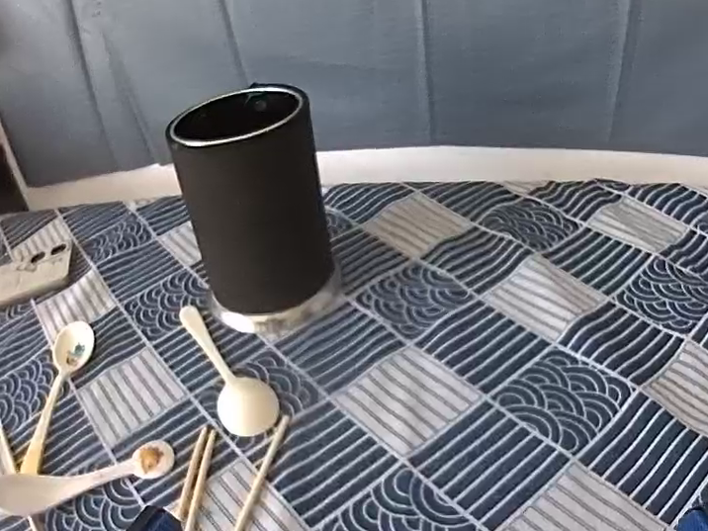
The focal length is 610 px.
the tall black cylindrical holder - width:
97 mm
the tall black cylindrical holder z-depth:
378 mm
